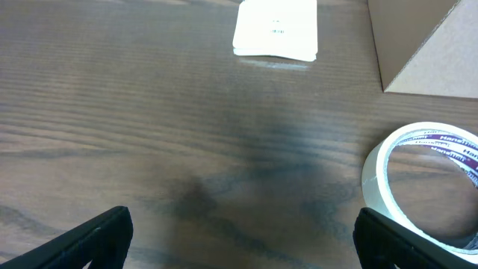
[request] For the white tape roll, what's the left/right correction for the gripper? Reply in plain English.
[reply] My estimate is 14.6 centimetres to the right.
[request] The white tape roll: still ahead of the fingertips after they advance 10 centimetres in the direction they face? Reply YES or NO.
[reply] NO.
